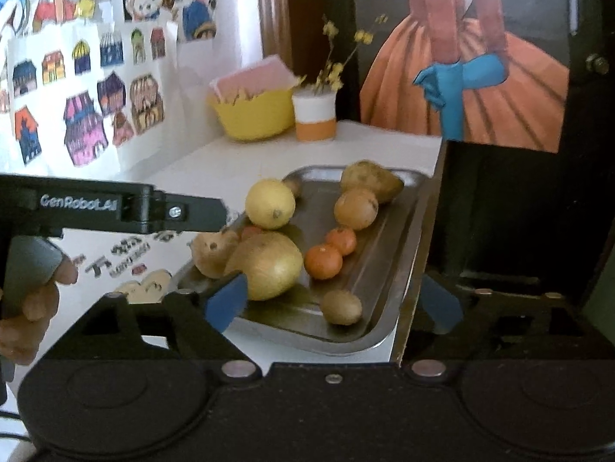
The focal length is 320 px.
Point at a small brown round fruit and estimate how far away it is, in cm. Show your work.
Position in the image: (341, 308)
Opposite edges: (320, 307), (362, 307)
Size in pixels = 362 - 320 = 42 px
True size ≈ 3.0 cm
Distance from the camera = focal length · true size / size in pixels = 320 · 3.0 / 42 = 22.9 cm
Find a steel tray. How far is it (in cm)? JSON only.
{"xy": [377, 273], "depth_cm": 28.0}
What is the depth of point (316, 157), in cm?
55.8
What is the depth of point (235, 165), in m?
0.55
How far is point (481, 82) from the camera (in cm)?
77.0
